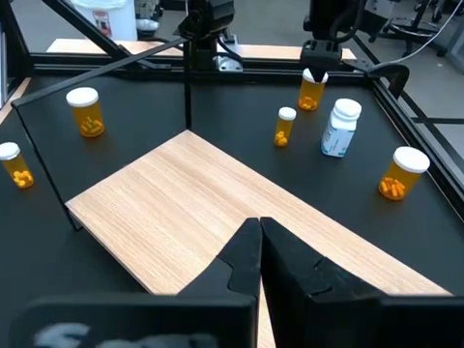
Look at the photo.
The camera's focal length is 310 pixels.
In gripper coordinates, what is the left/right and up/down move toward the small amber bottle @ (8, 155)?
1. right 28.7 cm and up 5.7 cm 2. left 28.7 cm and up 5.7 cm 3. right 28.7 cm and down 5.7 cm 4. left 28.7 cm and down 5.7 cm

4

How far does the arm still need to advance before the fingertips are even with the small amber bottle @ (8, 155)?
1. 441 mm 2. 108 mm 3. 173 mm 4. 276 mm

4

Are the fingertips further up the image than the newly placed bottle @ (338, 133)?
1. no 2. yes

1

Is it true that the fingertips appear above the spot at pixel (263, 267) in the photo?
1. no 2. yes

2

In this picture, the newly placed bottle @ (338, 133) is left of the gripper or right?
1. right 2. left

1

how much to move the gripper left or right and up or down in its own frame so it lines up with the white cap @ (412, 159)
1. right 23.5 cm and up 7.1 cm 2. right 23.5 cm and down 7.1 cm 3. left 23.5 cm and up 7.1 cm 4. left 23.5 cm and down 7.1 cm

2

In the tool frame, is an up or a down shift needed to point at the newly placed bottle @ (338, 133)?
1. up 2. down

2

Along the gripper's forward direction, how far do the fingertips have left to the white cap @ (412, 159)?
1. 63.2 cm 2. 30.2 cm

2

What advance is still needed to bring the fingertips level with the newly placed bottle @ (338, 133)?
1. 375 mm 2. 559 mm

1

